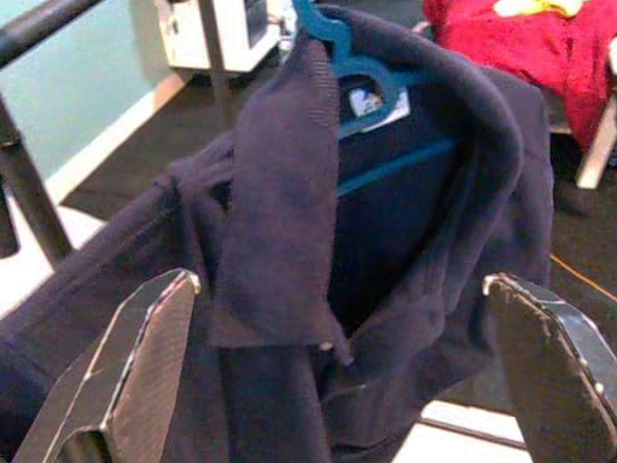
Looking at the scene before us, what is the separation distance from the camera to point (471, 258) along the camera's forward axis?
26.0 centimetres

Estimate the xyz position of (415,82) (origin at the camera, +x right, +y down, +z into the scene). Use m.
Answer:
(0.048, -0.066, 0.217)

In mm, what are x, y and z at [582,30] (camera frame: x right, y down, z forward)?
(601, -440, 1055)

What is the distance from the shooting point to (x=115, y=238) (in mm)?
179

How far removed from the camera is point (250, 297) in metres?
0.184

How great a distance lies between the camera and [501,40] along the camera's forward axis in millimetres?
1102

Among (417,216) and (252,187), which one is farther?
(417,216)

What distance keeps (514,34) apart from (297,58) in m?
1.100

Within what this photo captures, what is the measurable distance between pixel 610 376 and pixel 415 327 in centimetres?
18.7

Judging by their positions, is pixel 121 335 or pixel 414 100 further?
pixel 414 100

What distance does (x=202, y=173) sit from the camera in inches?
7.48

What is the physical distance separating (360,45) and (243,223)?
87 millimetres

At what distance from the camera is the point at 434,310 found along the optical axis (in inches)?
10.31

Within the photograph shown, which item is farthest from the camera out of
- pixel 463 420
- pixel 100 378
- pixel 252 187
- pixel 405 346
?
pixel 463 420

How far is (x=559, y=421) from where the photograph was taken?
0.080 metres

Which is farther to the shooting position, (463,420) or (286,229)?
(463,420)

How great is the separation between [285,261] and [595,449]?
4.97 inches

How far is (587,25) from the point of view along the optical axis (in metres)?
1.056

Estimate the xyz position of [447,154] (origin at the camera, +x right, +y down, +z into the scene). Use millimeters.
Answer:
(70, -39, 245)

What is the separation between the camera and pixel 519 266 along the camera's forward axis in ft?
1.000

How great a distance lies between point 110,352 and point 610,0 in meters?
1.344

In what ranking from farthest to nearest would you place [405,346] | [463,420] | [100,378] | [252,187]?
1. [463,420]
2. [405,346]
3. [252,187]
4. [100,378]

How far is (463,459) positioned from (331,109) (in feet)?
2.840
